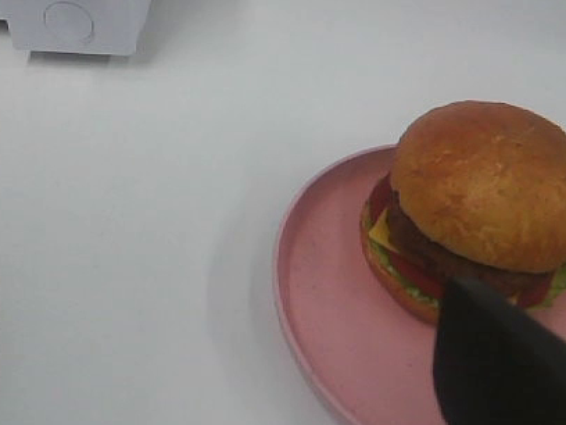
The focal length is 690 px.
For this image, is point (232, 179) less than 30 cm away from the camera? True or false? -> false
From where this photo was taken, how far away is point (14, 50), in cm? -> around 51.5 cm
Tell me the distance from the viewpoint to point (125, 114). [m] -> around 0.483 m
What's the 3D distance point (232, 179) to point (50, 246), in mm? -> around 121 mm
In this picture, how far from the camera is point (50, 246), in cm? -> around 40.9 cm
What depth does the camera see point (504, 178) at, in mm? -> around 338 mm
